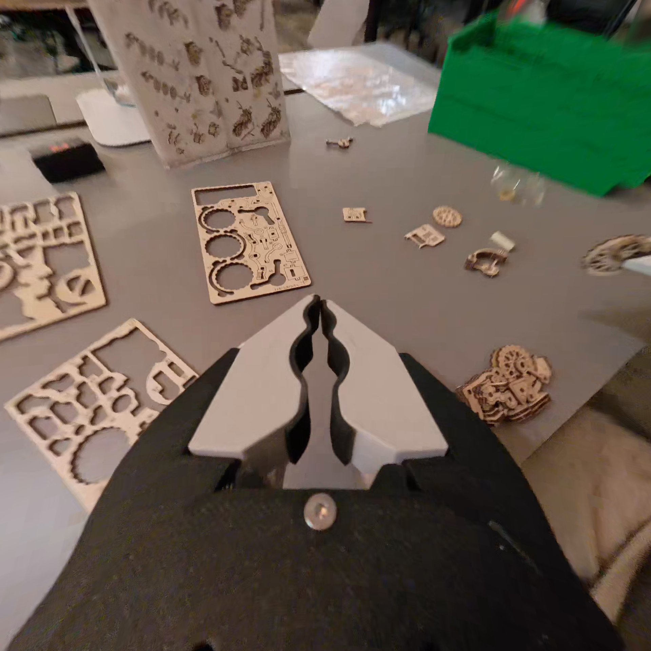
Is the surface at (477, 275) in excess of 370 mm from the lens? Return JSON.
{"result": false}

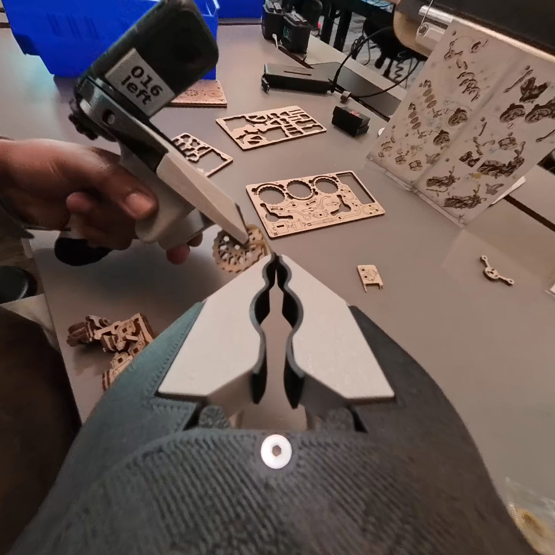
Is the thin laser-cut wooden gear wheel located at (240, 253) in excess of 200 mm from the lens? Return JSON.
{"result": false}

